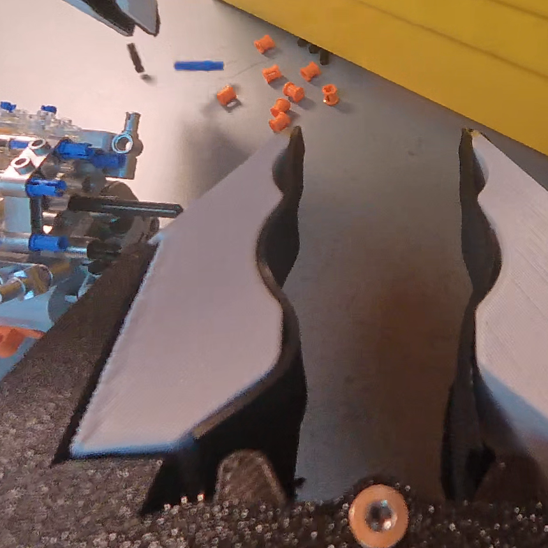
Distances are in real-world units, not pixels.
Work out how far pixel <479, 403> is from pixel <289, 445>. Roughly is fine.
approx. 11 centimeters
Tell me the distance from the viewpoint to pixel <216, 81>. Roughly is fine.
approx. 27 centimeters
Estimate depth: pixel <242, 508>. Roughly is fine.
approx. 6 centimeters
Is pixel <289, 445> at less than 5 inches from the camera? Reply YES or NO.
NO
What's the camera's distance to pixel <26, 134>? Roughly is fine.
approx. 17 centimeters
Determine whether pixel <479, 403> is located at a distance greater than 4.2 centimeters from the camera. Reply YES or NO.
YES
